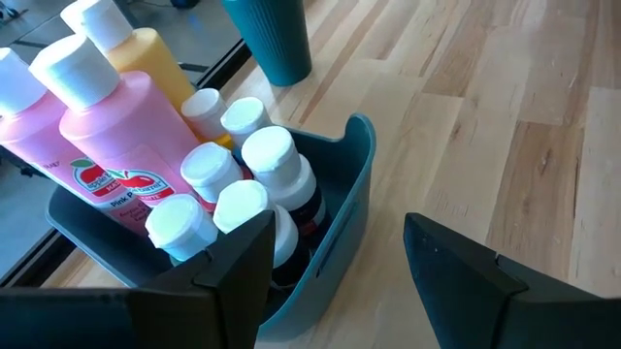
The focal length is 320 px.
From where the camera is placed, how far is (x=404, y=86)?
1.025 ft

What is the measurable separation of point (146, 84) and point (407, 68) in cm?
26.0

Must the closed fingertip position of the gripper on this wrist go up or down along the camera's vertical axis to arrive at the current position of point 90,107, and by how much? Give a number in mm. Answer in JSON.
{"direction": "up", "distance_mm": 51}

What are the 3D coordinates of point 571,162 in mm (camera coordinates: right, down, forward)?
(183, -10, 220)

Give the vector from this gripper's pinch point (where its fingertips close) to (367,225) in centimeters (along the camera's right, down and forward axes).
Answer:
(3.0, 1.7, 12.2)

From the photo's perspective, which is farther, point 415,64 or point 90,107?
point 415,64

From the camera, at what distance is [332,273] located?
0.18 m

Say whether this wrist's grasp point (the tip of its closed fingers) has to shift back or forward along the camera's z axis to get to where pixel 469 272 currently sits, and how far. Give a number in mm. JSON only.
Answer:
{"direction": "back", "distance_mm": 40}

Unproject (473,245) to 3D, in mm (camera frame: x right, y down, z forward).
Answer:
(40, 17, 78)

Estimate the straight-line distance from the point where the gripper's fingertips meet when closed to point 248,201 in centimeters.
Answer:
4.9

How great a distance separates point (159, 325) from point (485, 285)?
60 mm

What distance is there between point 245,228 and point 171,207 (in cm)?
7.7

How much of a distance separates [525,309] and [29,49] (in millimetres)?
4307

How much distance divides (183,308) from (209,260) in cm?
2.4

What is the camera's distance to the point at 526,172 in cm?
22.5

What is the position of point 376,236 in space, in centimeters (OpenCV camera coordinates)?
(4.6, 4.2, 22.4)

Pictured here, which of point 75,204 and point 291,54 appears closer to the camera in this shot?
point 75,204

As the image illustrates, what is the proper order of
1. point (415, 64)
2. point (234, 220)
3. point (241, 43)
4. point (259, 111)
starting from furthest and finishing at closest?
point (241, 43), point (415, 64), point (259, 111), point (234, 220)

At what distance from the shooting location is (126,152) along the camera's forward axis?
0.498 feet

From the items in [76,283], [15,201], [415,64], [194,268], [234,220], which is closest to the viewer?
[194,268]

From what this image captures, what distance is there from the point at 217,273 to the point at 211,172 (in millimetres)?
102

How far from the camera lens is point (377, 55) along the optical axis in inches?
13.92

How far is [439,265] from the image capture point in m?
0.08

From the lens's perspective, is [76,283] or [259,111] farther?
[76,283]

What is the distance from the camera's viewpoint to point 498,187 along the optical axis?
22.3cm

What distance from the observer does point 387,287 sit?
0.661 ft

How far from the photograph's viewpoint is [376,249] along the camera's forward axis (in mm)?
218
